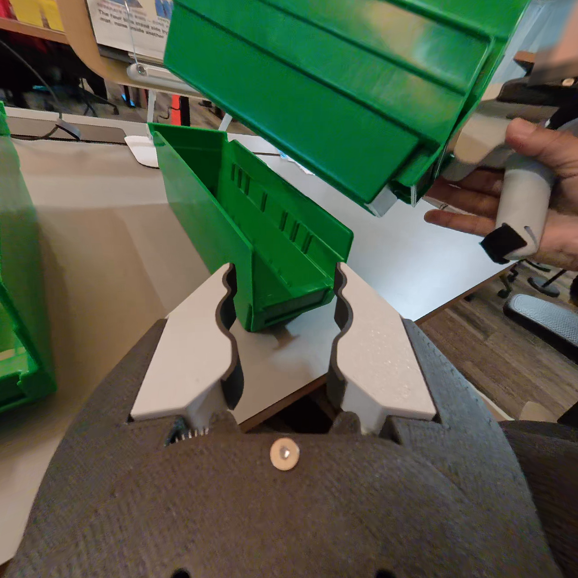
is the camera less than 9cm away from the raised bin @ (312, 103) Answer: No.
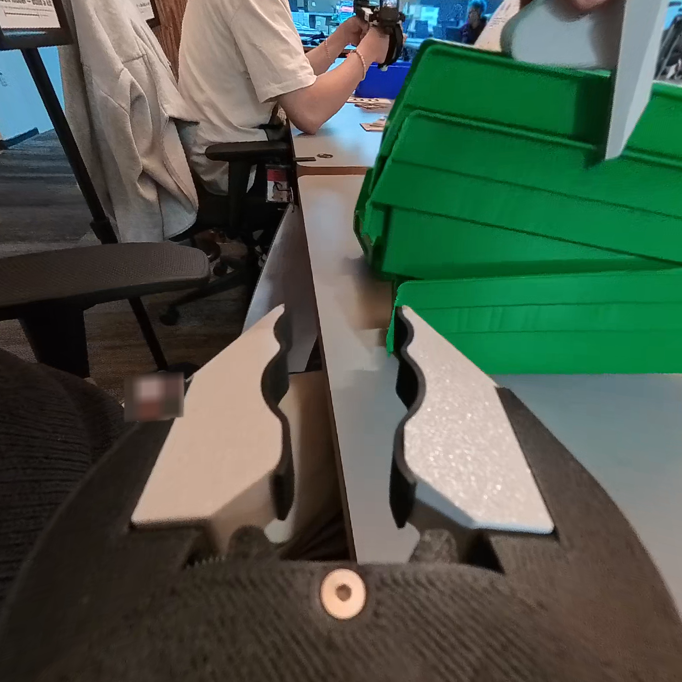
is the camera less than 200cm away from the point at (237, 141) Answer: Yes.
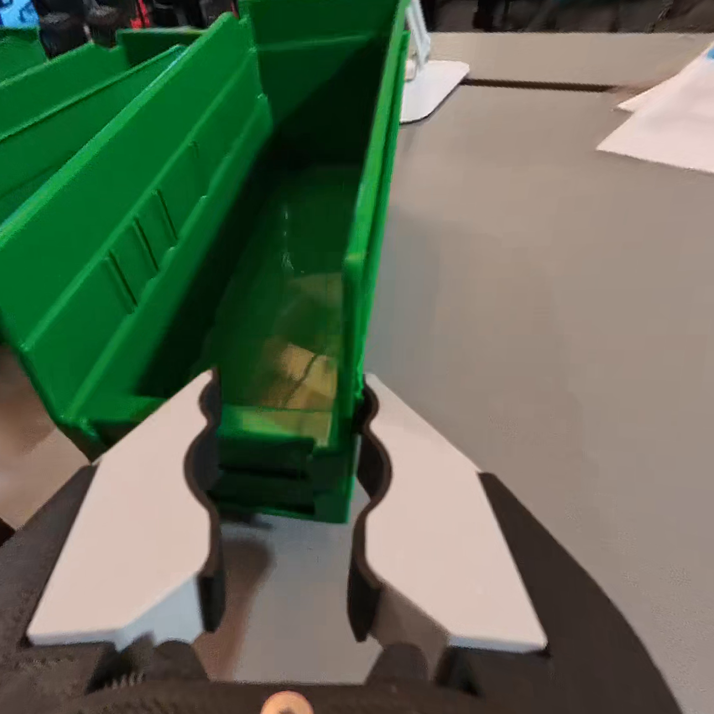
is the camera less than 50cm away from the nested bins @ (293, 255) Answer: Yes.
